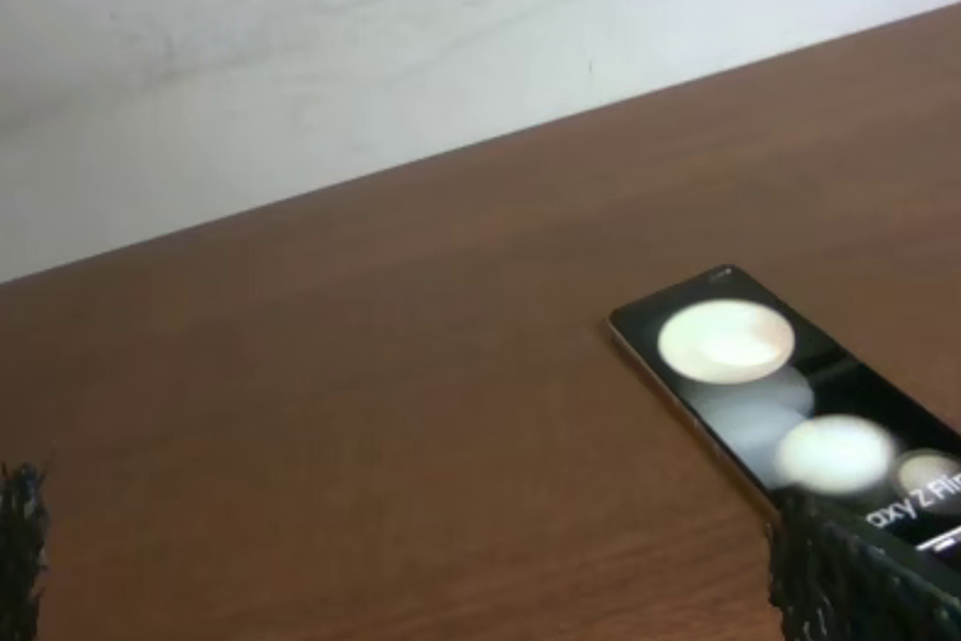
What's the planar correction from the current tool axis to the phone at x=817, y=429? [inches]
Right 5.8 in, down 4.6 in.

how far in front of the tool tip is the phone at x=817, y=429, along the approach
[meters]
0.168 m.

